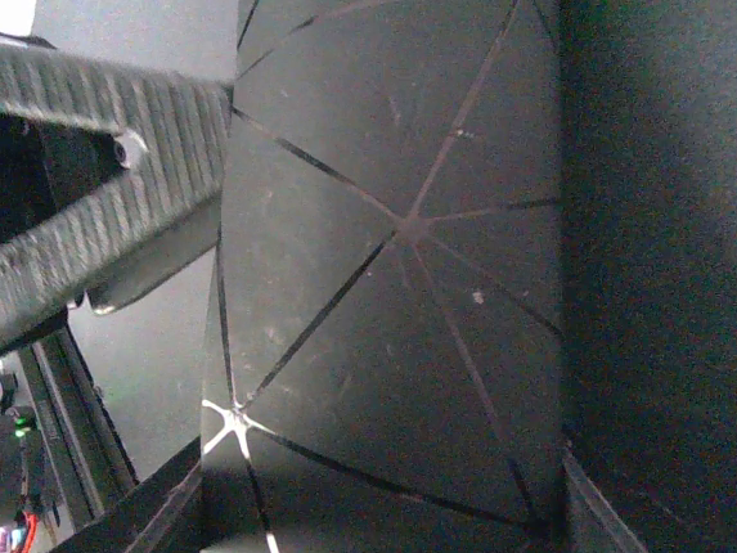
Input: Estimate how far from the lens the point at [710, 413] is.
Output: 8.4 centimetres
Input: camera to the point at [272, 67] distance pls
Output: 7.2 centimetres
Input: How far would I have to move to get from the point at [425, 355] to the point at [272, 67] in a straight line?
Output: 4.6 centimetres
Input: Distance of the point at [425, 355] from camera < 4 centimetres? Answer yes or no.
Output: no
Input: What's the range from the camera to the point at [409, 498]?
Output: 6.3 centimetres
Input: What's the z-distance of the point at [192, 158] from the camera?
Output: 8.0 centimetres
